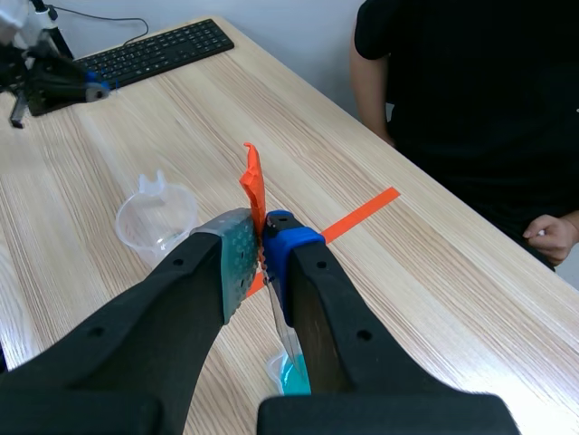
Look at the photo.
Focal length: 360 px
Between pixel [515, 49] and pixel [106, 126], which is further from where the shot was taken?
pixel [106, 126]
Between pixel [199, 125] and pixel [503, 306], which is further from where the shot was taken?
pixel [199, 125]
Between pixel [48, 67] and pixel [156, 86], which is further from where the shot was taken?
pixel [156, 86]
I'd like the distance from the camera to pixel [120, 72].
approximately 0.691 metres
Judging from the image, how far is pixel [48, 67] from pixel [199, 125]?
approximately 0.236 metres
